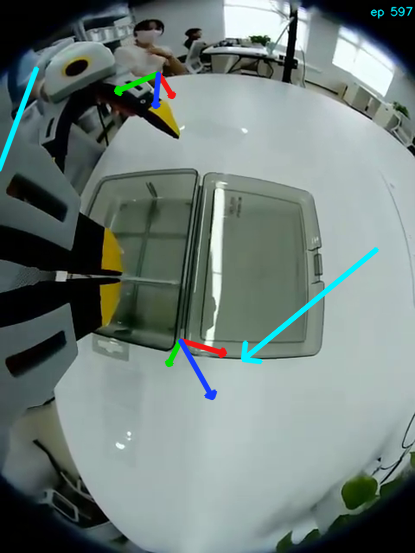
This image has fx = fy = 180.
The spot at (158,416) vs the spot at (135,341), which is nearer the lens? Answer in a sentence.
The spot at (135,341) sits closer.
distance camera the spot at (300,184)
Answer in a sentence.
The spot at (300,184) sits about 19.4 centimeters away.
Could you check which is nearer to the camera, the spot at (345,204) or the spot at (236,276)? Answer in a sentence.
It looks like the spot at (236,276) is nearer.
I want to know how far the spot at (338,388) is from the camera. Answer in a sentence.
I'd say 13.8 centimeters.
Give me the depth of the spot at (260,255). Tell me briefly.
15.2 centimeters from the camera.
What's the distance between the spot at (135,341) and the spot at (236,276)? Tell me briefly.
roughly 9.5 centimeters
